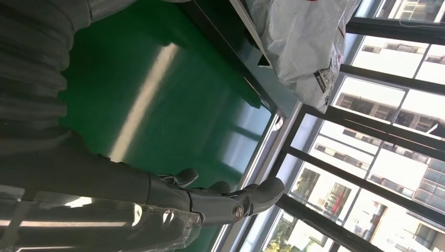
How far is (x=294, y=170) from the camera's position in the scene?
7.523 feet

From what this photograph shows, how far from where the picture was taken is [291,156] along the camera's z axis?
2.305 metres
